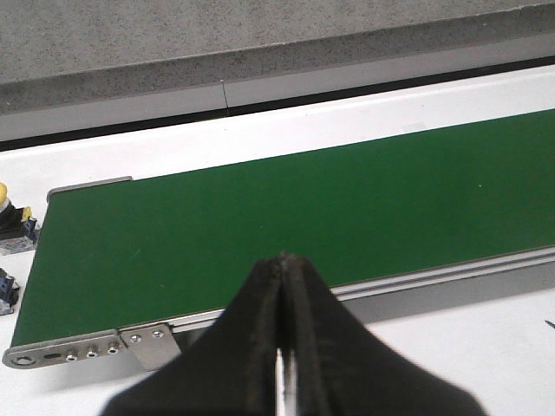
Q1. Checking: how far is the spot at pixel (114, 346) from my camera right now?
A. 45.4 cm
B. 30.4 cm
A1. B

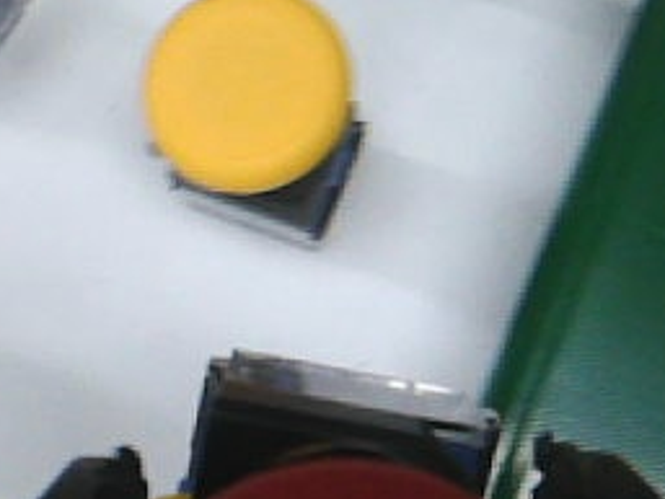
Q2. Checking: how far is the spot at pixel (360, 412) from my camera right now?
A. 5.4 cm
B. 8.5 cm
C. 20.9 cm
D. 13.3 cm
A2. D

